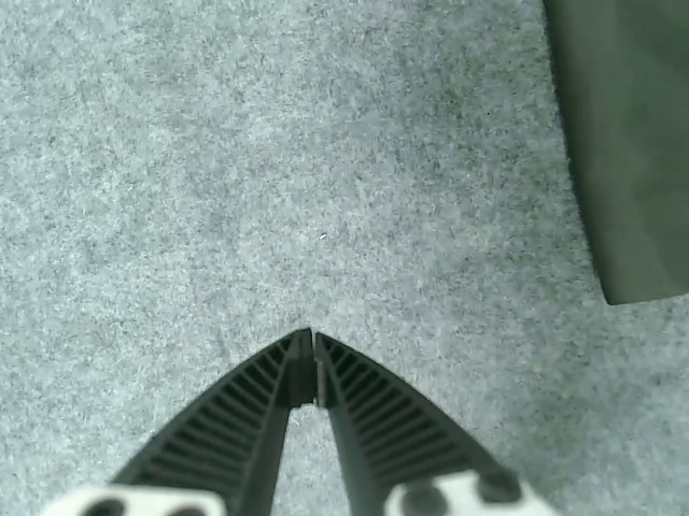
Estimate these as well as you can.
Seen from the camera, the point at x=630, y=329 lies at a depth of 244 millimetres.
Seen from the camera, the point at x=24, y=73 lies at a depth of 252 millimetres.
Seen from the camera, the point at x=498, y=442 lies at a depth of 256 millimetres.
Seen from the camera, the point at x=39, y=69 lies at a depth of 251 millimetres.
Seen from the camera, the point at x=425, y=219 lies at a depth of 245 millimetres.
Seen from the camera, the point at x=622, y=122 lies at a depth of 233 millimetres.
